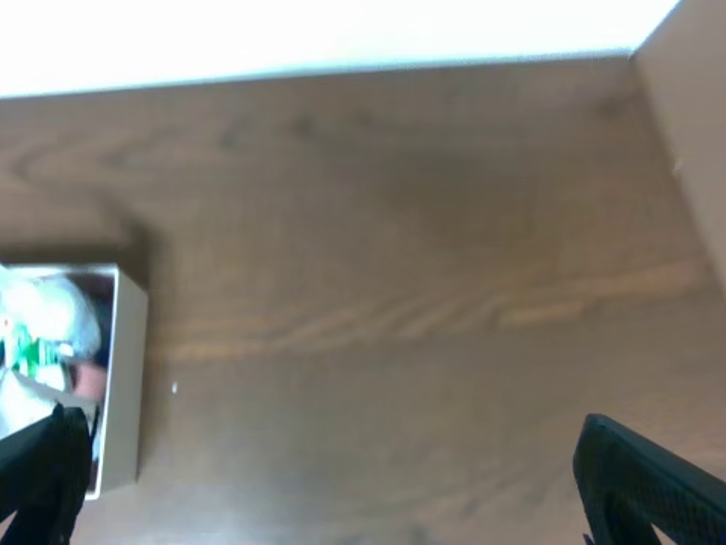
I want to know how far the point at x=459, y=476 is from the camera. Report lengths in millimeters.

That's 495mm.

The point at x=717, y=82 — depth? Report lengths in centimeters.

Roughly 57.3cm.

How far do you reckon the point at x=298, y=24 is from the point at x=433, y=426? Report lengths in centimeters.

I get 46.3cm.

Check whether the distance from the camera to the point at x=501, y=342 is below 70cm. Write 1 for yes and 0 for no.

1

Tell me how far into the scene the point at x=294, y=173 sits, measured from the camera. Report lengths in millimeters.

The camera is 579mm from the point at x=294, y=173.

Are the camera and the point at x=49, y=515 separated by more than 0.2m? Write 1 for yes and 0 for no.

0

